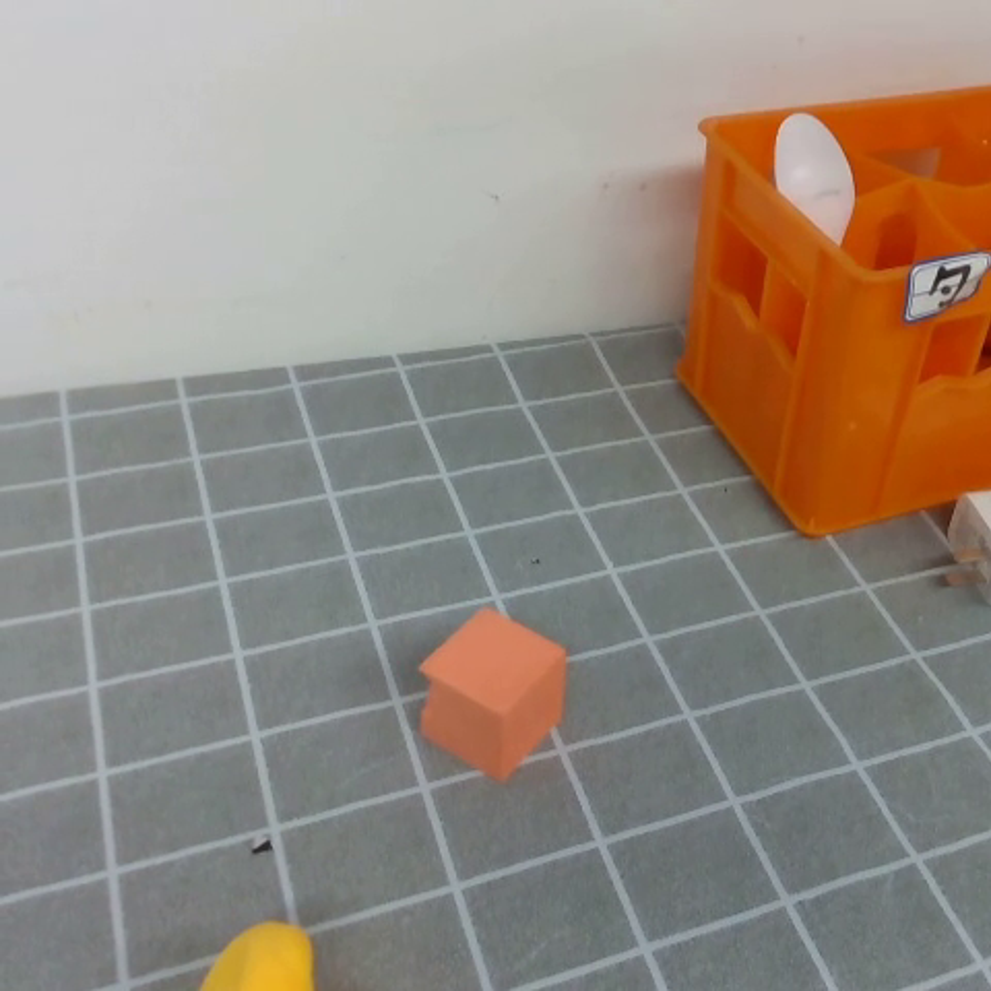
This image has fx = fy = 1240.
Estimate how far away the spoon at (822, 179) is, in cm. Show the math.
Actual span ≈ 4.6 cm
Edges: (777, 134), (852, 208)
Apparent span = √((852 - 777)² + (208 - 134)²) = 105 px
Distance = focal length · actual span / apparent span = 1240 · 4.6 / 105 = 54.3 cm
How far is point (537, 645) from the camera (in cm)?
42.4
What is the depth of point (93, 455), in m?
0.535
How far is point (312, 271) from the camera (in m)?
0.573
